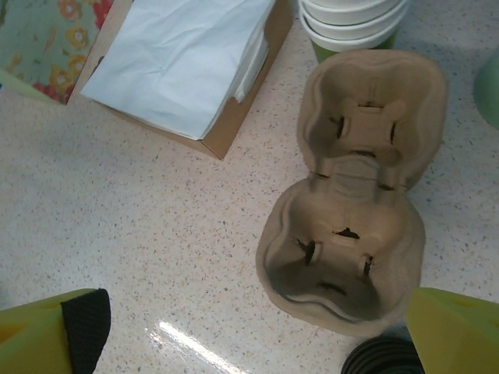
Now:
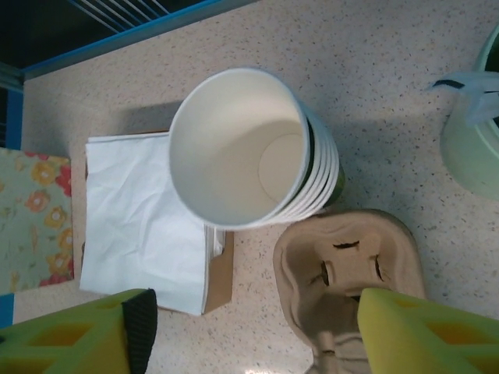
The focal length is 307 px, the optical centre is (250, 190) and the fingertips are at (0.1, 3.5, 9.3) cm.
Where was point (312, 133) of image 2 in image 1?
out of view
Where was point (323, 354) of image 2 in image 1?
[317, 175]
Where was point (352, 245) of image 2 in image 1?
[377, 106]
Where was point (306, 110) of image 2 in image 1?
out of view
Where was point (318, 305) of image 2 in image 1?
[326, 142]
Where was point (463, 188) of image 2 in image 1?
[481, 117]
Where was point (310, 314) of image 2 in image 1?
[319, 142]
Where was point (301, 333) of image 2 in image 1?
[306, 148]
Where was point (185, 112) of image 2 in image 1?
out of view
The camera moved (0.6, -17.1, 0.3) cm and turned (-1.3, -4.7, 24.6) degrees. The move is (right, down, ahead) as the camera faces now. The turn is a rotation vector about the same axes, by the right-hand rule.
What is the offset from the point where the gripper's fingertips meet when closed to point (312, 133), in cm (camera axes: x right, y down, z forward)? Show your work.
In image 1: out of view, so can't triangulate
Estimated depth: about 16.6 cm
Right of the camera = (x - centre x) * depth / focal length = (312 - 250) * 16.6 / 307 = 3.4 cm
Down from the camera = (y - centre y) * depth / focal length = (133 - 190) * 16.6 / 307 = -3.1 cm
From the fingertips = (right, down, depth) - fingertips = (3.4, -3.1, 16.6) - (0.1, 3.5, 9.3) = (3.3, -6.6, 7.3) cm
Between the fingers? no
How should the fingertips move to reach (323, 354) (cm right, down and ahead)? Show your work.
In image 1: (317, 175)
Lens distortion: small
Without the rotation = (317, 175) rotated by (1.3, 4.7, -24.6) degrees = (329, 135)
Parallax in y = 135 - 354 = -219 px
Pixels from centre = 135 - 190 = -55 px
Depth = (focal length * move down - pixels from centre * move ahead) / parallax = (307 * (-17.1) - (-55) * 0.3) / (-219) = (-5249.7 - (-16.5)) / (-219) = -5233.2 / (-219) = 23.9 cm
Right of the camera: about 5.7 cm
Down from the camera: about 13.0 cm
From the fingertips = (right, down, depth) - fingertips = (5.7, 13.0, 23.9) - (0.1, 3.5, 9.3) = (5.6, 9.5, 14.6) cm
Between the fingers? no
